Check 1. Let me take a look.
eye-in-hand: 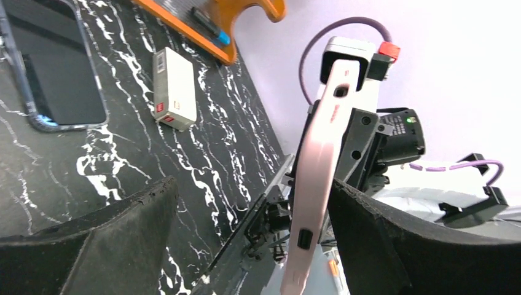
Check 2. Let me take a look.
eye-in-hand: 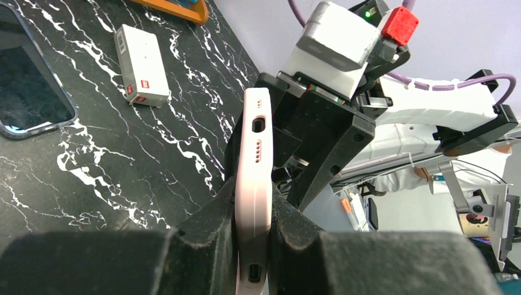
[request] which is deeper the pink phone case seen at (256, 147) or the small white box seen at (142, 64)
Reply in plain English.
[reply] Looks like the small white box.
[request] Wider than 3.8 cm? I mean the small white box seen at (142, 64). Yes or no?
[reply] Yes.
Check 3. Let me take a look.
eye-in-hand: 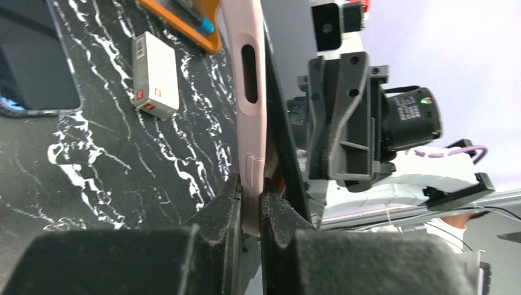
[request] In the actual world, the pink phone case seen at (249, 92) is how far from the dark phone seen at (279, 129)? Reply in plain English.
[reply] Around 3.0 cm, point to point.
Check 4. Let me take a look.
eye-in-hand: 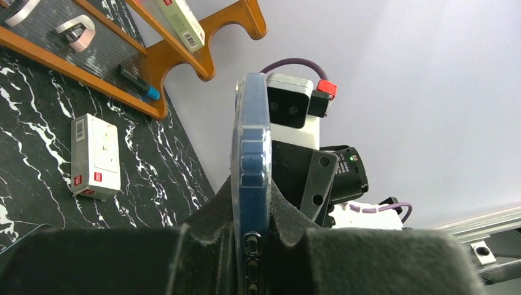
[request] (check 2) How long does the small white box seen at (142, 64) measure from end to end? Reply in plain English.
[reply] My estimate is 12.0 cm.
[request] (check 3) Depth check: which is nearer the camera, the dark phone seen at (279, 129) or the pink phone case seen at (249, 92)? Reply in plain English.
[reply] Going with the pink phone case.
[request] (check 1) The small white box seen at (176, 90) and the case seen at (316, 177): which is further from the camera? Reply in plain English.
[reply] The more distant is the small white box.
